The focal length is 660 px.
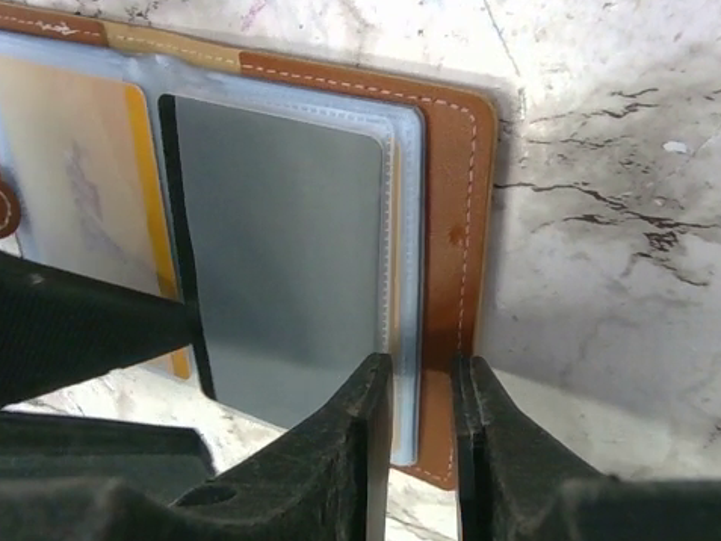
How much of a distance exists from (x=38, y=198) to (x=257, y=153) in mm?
83

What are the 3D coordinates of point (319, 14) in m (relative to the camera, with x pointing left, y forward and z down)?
(0.008, 0.134, -0.051)

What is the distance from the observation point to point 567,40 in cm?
10.9

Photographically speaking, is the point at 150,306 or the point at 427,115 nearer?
the point at 427,115

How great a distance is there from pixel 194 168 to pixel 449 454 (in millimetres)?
95

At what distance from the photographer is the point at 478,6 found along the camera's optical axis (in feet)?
0.379

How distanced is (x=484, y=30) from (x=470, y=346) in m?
0.068

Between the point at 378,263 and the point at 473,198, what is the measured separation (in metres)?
0.029

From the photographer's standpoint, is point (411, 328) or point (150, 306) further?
point (150, 306)

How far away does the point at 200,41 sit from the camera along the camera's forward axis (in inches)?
6.00

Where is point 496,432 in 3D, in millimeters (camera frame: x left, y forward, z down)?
(-20, 93, 24)

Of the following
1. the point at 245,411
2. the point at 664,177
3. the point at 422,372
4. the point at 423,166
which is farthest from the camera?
the point at 245,411

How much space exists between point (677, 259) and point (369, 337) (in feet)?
0.242

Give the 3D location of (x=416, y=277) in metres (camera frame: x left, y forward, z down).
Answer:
(-0.013, 0.145, 0.002)

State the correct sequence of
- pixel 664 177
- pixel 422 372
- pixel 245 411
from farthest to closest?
pixel 245 411 → pixel 422 372 → pixel 664 177

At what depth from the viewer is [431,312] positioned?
5.83 inches

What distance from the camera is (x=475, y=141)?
12.4 cm

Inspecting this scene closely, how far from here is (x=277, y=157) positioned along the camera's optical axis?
0.149 meters

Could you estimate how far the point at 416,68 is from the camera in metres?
0.128

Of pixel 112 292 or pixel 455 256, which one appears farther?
pixel 112 292

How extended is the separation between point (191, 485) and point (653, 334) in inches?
4.05

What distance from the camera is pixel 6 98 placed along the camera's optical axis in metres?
0.187

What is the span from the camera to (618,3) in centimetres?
10.2
